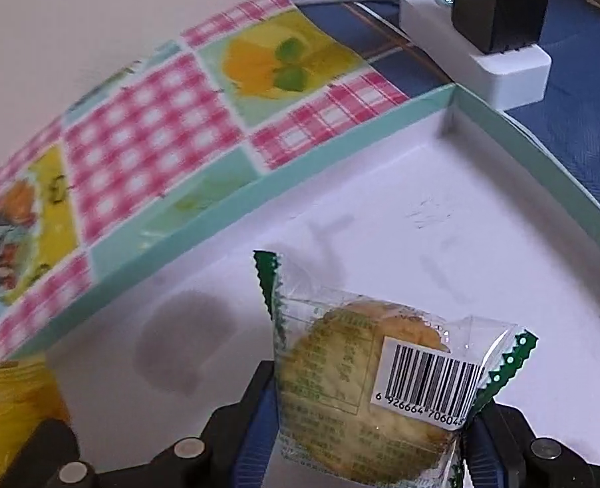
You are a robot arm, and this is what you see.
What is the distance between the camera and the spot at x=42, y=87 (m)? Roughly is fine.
Approximately 0.30 m.

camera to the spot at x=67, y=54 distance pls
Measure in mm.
Approximately 291 mm.

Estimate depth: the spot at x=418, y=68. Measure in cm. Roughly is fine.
Approximately 24 cm.

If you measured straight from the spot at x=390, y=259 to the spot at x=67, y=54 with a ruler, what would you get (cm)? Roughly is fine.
Approximately 32 cm.

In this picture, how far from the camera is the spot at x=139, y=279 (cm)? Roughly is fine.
Approximately 19 cm.

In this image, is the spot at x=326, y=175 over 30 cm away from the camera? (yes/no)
No.

